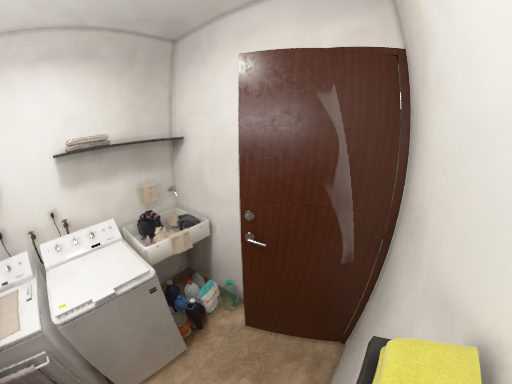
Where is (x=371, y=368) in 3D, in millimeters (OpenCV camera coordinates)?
(111, 170, 111)

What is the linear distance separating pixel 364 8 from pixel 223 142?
52.85 inches

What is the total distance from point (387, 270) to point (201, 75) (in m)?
1.885

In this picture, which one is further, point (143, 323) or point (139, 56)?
point (139, 56)

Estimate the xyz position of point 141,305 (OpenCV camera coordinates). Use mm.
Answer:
(-657, 651, 866)

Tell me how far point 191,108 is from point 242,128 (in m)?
0.800

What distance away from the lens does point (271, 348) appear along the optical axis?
127.6 centimetres

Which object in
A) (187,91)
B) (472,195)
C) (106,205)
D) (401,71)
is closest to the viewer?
(472,195)

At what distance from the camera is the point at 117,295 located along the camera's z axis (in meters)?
0.734

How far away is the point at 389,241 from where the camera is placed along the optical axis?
92.0cm

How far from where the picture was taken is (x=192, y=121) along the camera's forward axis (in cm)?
157.5

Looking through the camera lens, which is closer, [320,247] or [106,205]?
[320,247]

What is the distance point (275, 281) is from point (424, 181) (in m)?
1.093

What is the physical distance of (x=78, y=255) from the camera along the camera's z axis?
0.898 m

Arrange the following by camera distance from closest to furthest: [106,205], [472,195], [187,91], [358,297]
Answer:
[472,195]
[358,297]
[106,205]
[187,91]

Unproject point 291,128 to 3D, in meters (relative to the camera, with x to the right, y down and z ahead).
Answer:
(0.181, -0.324, 0.959)

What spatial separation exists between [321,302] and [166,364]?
133.1cm

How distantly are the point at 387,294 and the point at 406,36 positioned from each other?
122.2cm

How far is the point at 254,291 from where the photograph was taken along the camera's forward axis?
1344 mm

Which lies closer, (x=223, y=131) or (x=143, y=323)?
(x=143, y=323)

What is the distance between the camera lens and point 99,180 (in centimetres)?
124.7

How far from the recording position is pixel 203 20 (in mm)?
1180

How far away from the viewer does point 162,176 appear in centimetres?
178.2
